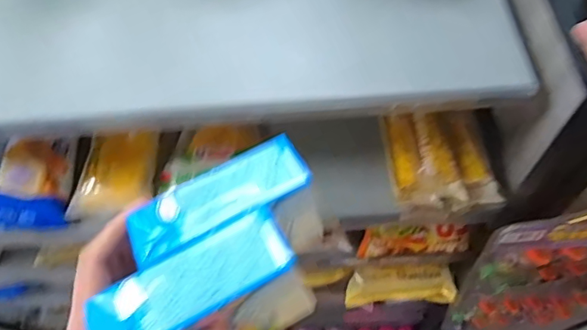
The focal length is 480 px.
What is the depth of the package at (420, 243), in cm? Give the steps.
Opposite edges: (360, 242), (469, 235)
Physical size ≈ 15.7 cm
Size in the image = √((469 - 360)² + (242 - 235)²) = 109 px
Depth = focal length · physical size / size in the image = 480 · 15.7 / 109 = 69.1 cm
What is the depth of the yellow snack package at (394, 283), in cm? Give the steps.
Opposite edges: (345, 292), (456, 287)
Physical size ≈ 18.3 cm
Size in the image = √((456 - 345)² + (292 - 287)²) = 111 px
Depth = focal length · physical size / size in the image = 480 · 18.3 / 111 = 79.1 cm
